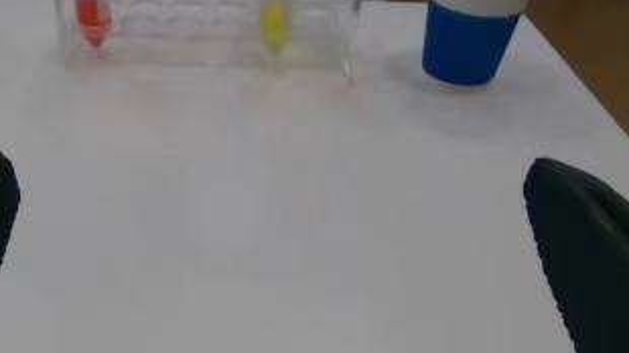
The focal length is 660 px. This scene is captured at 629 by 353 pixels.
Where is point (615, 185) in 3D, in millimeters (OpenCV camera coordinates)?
(199, 7, 472)

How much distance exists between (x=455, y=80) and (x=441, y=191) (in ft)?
0.474

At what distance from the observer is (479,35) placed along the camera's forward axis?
52.2cm

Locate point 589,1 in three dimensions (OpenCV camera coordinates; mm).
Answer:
(1113, -717, 2912)

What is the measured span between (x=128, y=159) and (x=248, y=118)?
0.326ft

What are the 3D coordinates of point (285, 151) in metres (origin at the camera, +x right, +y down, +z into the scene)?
(-0.022, -0.017, 0.462)

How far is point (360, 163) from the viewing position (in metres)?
0.461

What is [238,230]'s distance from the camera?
1.274 ft

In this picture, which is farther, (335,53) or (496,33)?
(335,53)

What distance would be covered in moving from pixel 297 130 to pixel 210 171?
0.267 ft

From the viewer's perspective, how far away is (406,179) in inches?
17.76

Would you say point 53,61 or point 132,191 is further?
point 53,61

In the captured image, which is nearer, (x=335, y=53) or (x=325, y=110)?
(x=325, y=110)

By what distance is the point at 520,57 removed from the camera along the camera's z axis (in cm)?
62.1

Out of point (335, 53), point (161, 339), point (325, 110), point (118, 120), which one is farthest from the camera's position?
point (335, 53)

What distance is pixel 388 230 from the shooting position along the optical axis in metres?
0.406

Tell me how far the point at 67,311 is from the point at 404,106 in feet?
1.018

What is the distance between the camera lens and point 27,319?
1.026 feet

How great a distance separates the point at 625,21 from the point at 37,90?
273.0cm

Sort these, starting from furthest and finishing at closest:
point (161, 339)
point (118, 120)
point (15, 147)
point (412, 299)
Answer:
1. point (118, 120)
2. point (15, 147)
3. point (412, 299)
4. point (161, 339)

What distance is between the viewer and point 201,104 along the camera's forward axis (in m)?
0.498

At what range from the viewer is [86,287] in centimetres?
33.6

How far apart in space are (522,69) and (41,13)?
43.9 cm
